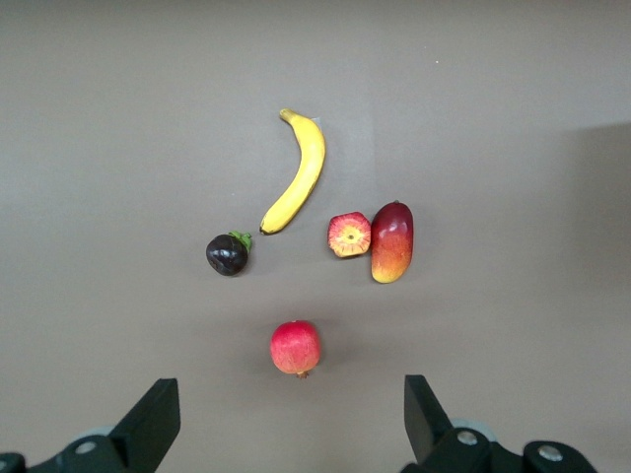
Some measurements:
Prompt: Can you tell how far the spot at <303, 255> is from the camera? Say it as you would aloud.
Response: Sixty-one centimetres

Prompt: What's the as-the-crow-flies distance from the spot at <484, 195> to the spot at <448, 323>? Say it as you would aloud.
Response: Twenty-one centimetres

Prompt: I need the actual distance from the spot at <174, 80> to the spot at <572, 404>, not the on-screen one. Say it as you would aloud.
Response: Eighty-three centimetres

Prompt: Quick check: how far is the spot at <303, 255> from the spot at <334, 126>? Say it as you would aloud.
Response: Twenty-one centimetres

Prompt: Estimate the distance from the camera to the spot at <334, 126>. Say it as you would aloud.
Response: Fifty-nine centimetres

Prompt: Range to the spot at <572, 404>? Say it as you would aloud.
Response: Sixty-three centimetres

